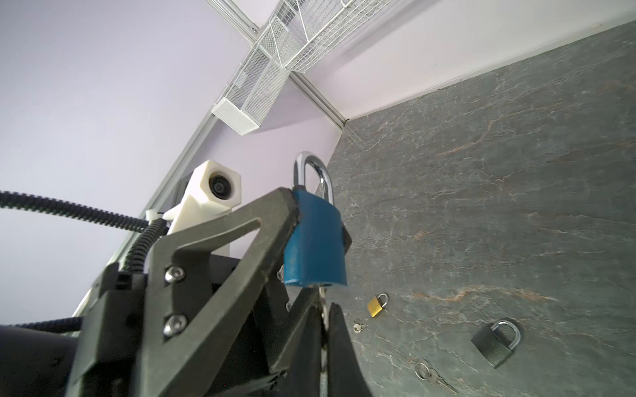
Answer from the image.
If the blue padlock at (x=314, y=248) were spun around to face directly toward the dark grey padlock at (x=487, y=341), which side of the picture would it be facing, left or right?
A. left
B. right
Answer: B.
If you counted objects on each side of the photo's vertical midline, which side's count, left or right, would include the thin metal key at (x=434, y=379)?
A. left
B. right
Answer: B.
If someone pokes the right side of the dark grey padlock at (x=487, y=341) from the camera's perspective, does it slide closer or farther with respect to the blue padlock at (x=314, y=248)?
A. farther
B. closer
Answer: B.
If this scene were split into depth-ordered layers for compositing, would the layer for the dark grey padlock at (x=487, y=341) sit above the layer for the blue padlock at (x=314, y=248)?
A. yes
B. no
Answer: B.
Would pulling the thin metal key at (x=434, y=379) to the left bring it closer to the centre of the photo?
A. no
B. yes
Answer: B.
